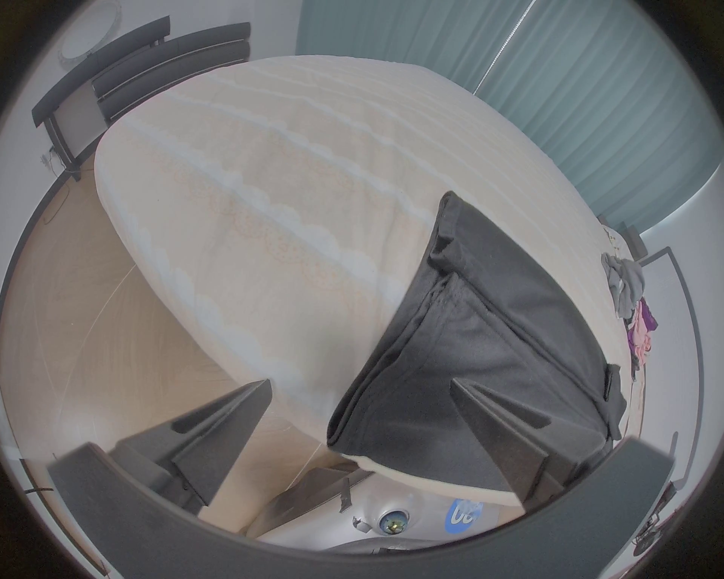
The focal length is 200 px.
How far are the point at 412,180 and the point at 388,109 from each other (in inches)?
6.76

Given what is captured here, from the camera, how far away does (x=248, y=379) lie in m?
0.09

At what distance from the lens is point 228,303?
0.317 ft

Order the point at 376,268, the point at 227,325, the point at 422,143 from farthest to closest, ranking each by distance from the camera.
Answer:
the point at 422,143
the point at 376,268
the point at 227,325

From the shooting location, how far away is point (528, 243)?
0.644 ft

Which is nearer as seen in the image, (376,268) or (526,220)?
(376,268)

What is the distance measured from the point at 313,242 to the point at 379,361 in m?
0.08

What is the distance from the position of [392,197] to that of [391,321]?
0.335 feet

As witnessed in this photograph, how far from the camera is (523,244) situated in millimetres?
191

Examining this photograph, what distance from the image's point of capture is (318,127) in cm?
16.5

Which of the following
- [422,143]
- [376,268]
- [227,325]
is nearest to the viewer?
[227,325]

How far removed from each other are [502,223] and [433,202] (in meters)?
0.10

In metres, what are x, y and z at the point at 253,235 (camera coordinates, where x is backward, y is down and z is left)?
(-0.112, -0.034, 0.068)

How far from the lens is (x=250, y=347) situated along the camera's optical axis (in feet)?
0.31

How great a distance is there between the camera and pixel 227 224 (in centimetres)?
11.0

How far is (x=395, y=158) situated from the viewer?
0.18 m

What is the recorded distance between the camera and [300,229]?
122 mm

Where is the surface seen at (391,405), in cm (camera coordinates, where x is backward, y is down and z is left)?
(-10.7, 6.9, -1.8)

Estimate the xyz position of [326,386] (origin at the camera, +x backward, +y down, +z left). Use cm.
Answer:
(-9.7, 5.1, 1.8)

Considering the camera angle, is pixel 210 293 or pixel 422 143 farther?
pixel 422 143

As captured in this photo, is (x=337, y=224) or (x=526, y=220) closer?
(x=337, y=224)

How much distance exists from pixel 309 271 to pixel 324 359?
5.1cm

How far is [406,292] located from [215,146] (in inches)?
8.21
